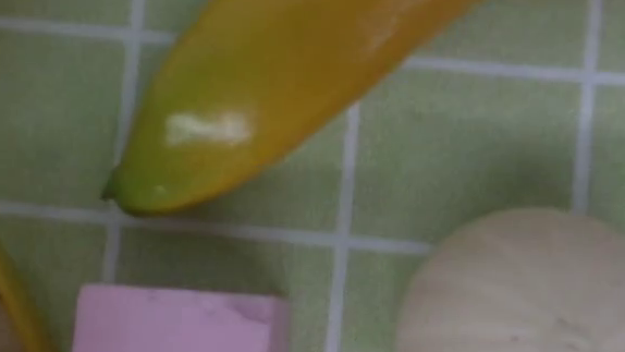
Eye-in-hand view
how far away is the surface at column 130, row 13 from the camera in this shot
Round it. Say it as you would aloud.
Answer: Twenty-one centimetres.
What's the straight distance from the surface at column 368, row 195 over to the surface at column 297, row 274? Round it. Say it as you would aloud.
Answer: Two centimetres.
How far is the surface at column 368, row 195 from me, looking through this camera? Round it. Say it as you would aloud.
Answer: Twenty centimetres.
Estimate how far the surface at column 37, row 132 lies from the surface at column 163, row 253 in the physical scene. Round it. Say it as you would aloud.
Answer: Four centimetres.
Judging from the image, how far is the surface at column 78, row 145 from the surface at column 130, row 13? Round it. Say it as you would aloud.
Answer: Three centimetres.
